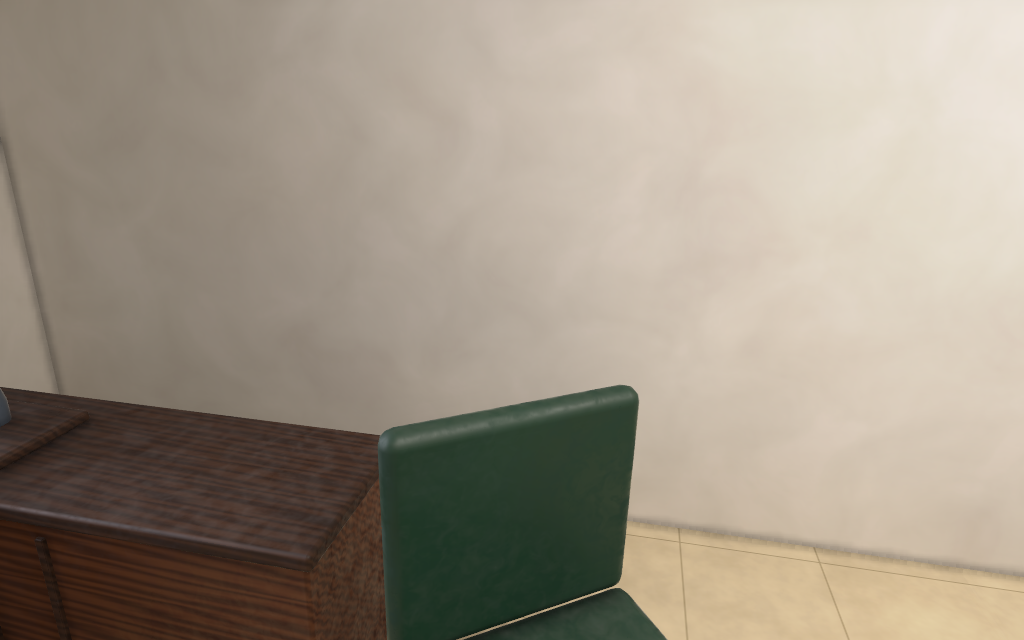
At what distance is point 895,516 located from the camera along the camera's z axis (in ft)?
6.847

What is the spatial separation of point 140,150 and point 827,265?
2.290 meters

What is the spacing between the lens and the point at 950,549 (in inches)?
82.12

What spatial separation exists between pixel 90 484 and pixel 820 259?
6.444 ft

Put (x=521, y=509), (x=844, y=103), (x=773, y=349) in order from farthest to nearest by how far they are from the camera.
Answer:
(x=773, y=349) → (x=844, y=103) → (x=521, y=509)

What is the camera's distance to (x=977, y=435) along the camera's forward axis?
1952mm

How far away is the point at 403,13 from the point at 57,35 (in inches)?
48.31

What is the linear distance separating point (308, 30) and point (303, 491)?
1411 mm

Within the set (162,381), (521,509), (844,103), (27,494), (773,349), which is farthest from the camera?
(162,381)

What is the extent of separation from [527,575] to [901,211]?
1.460 m

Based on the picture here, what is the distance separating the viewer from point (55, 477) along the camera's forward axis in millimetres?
1385

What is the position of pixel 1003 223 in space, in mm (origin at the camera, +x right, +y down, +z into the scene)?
(1359, -267, 1756)

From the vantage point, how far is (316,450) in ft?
4.979

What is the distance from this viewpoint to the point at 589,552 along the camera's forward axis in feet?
4.106

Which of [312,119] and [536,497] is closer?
[536,497]

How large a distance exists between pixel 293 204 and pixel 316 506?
119.8 cm

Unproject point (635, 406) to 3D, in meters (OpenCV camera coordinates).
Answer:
(0.231, 0.162, 1.186)

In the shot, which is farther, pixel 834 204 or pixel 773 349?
pixel 773 349

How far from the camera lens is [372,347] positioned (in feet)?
7.457

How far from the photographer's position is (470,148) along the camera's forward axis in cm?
198.0

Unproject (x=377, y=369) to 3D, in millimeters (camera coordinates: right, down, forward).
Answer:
(-487, 179, 2298)

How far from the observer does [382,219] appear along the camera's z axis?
6.927 ft

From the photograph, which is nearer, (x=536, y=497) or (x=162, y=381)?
(x=536, y=497)
